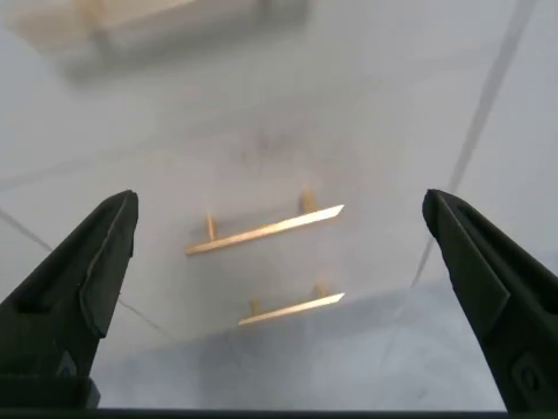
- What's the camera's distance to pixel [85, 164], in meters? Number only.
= 0.254
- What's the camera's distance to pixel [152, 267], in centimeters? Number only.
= 37.9
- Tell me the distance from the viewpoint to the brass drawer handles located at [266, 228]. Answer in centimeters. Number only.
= 36.3
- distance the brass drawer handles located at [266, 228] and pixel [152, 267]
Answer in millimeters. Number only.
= 125
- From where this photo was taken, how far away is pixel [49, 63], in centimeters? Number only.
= 19.5
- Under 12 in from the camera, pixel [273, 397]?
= no
